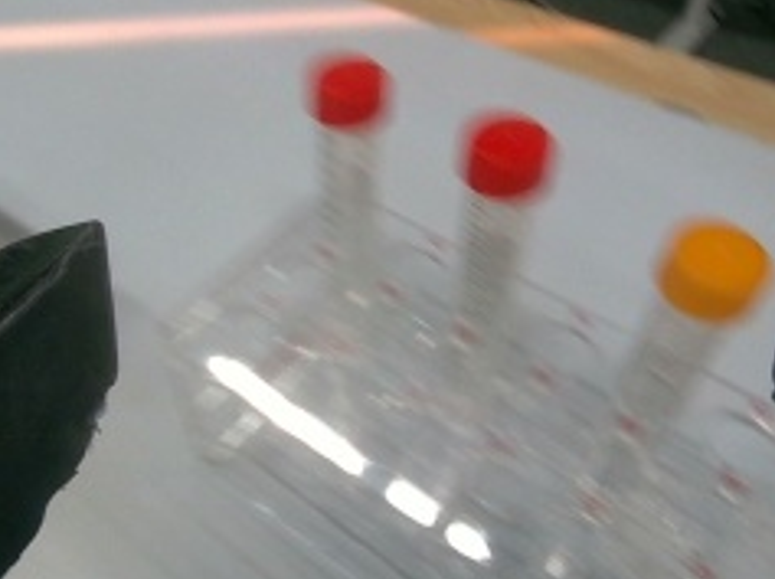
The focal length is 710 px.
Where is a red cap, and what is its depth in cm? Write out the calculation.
Location: (508, 139)
Edge pixels: (465, 157), (547, 157)
Apparent size = 547 - 465 = 82 px
True size ≈ 1.8 cm
Distance from the camera = focal length × true size / apparent size = 710 × 1.8 / 82 = 15.6 cm
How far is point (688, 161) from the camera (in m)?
0.36
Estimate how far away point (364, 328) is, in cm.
19.8
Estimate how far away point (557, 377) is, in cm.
18.6
